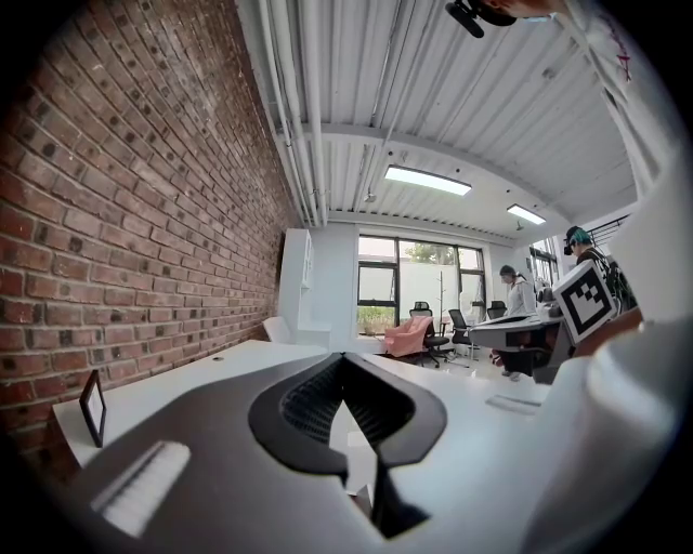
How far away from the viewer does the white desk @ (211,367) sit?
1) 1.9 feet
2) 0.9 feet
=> 1
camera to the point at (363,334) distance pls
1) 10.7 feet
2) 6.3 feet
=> 1
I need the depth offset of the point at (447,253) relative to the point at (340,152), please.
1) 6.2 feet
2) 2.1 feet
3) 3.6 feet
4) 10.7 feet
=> 1
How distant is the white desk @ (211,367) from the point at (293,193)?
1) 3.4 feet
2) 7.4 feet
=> 2
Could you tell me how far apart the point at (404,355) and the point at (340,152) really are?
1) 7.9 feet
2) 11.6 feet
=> 2
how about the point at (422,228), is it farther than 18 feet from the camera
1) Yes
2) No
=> 2
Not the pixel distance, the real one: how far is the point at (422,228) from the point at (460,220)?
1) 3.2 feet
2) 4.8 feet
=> 1
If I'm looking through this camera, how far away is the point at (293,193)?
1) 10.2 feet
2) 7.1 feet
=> 2
